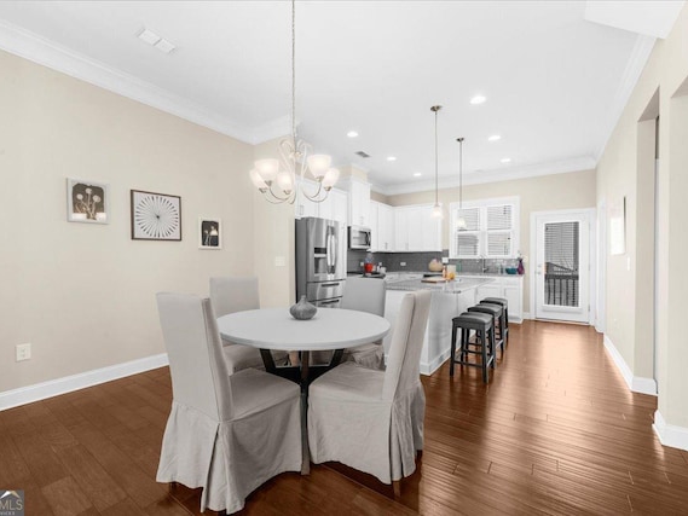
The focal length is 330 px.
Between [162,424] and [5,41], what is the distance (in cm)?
307

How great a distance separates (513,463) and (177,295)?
2.02 metres

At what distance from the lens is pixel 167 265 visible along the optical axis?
135 inches

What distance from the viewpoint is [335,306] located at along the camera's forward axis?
4592mm

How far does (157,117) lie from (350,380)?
3.28 m

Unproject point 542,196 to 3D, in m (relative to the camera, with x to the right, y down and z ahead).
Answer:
(3.59, -1.12, 6.10)

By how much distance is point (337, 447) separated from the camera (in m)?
1.75

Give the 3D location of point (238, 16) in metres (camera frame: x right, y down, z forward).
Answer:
(-0.74, -1.70, 2.29)

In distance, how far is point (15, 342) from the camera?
2.47 metres

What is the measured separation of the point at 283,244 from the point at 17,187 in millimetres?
2450

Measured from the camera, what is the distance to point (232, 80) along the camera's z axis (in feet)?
10.2

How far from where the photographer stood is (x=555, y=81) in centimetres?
320

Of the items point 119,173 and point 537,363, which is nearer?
point 119,173

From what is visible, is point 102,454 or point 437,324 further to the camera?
point 437,324

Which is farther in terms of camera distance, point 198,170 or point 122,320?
point 198,170

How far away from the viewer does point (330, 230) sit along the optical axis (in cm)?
457

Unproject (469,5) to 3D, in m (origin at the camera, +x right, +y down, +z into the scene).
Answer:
(0.83, -1.68, 2.22)

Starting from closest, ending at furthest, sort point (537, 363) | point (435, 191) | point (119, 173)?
point (119, 173) < point (537, 363) < point (435, 191)

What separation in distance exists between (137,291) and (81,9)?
2283mm

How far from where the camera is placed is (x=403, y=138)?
4628mm

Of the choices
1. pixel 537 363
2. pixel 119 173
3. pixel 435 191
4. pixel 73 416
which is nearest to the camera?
pixel 73 416

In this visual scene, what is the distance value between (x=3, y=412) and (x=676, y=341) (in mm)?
4640

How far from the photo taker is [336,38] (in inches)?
99.7
